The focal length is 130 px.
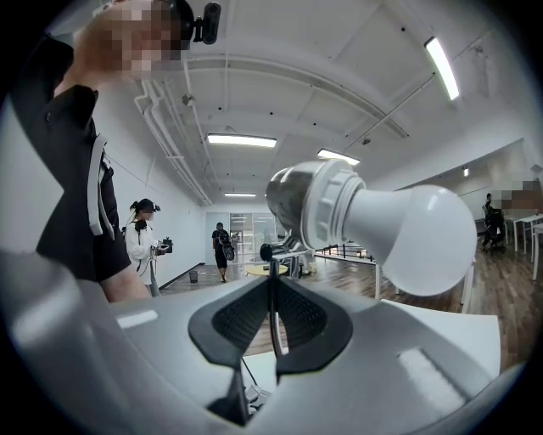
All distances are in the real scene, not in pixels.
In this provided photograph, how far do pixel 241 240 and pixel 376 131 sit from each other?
6.166 metres

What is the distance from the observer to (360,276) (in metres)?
2.650

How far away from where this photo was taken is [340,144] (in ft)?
10.562

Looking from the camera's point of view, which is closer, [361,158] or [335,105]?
[335,105]

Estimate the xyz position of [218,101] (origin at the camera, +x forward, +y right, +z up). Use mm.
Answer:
(1873, -1076, 2144)

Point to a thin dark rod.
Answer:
[272,279]

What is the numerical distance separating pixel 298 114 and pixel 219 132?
1.916m

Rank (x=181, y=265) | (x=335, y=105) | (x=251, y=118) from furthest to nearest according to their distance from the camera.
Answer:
(x=181, y=265), (x=251, y=118), (x=335, y=105)

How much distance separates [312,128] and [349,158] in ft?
3.770

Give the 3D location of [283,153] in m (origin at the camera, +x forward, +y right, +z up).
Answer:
(3.776, 0.291, 1.869)

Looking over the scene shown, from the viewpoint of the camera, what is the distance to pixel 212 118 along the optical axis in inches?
88.60

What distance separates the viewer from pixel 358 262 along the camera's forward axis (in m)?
3.945

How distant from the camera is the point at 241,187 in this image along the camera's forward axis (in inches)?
241.20

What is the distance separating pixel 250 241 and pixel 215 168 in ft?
11.219

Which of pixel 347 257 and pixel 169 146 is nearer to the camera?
pixel 169 146

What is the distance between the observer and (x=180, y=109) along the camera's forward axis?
1.771m

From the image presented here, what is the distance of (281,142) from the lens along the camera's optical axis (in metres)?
3.265

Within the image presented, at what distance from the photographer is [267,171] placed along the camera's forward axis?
4.911 m
